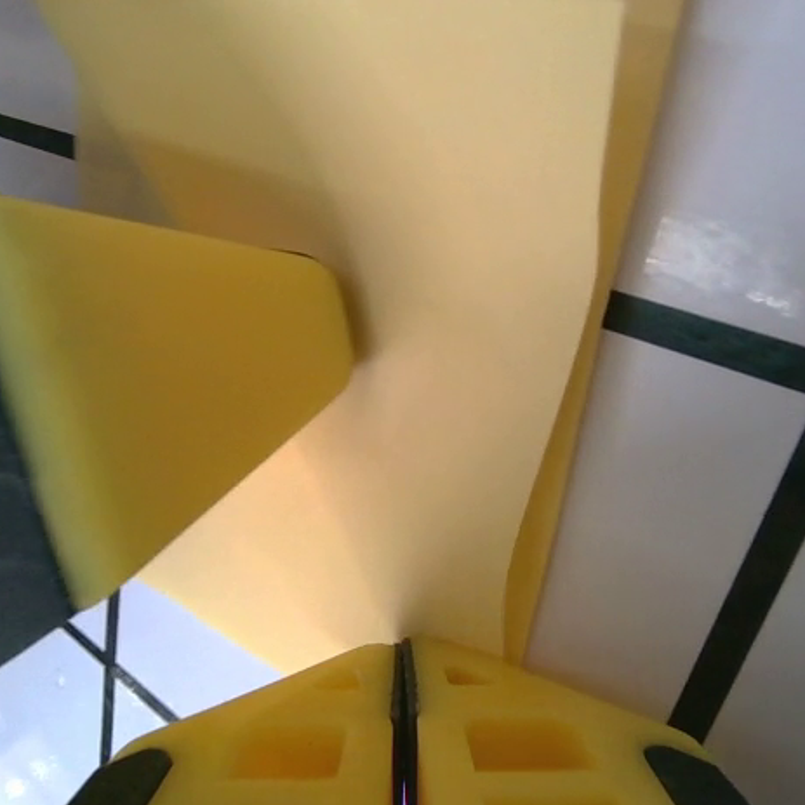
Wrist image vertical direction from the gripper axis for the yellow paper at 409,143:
up
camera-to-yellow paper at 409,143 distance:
8 centimeters
